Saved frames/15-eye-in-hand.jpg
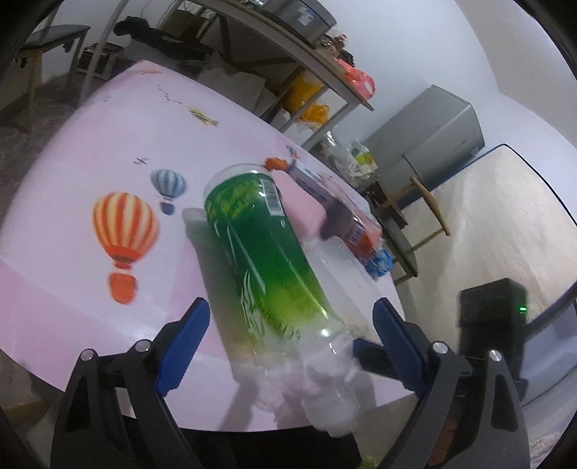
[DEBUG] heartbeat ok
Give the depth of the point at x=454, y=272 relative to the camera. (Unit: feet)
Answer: About 4.3 feet.
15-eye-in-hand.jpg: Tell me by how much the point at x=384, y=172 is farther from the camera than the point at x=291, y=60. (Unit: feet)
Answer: About 1.7 feet.
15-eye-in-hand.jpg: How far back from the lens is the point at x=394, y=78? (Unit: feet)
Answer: About 5.1 feet.
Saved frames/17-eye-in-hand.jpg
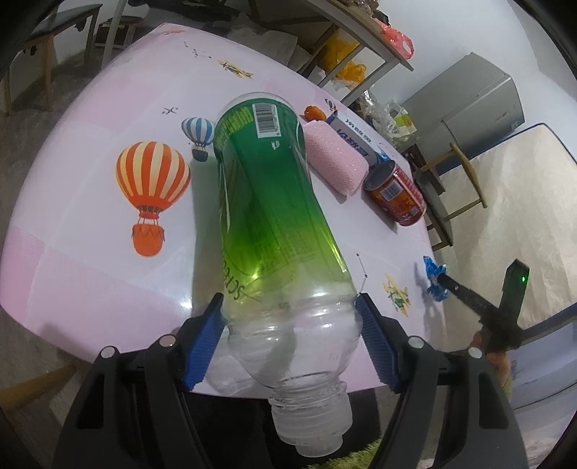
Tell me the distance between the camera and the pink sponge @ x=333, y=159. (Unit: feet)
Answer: About 0.8 feet.
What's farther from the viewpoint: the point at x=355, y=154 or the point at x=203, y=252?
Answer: The point at x=355, y=154.
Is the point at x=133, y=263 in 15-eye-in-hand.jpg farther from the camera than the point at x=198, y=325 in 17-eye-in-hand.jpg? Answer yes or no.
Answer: Yes.
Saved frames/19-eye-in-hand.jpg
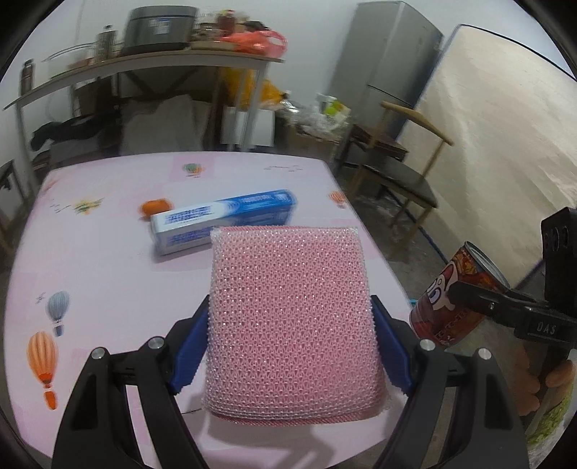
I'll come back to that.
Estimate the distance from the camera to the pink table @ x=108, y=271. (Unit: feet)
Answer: About 0.7 feet.
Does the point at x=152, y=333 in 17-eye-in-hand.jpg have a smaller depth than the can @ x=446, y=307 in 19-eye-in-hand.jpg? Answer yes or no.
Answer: Yes.
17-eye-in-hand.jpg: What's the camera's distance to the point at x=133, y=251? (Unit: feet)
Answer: About 0.4 feet.
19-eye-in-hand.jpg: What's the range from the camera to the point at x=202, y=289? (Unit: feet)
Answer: About 0.8 feet.
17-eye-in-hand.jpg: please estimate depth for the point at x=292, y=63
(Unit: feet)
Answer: About 3.3 feet.
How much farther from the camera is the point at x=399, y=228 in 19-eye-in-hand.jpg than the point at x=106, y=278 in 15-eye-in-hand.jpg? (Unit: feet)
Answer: 4.0 feet.
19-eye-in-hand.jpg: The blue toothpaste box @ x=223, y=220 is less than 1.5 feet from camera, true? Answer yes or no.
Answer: Yes.
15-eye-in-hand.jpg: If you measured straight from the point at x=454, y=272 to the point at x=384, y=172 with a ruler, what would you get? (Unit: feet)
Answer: About 3.3 feet.
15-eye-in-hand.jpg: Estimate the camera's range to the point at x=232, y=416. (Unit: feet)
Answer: About 0.4 feet.
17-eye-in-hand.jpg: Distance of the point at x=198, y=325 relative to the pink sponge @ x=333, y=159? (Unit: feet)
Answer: About 0.7 feet.
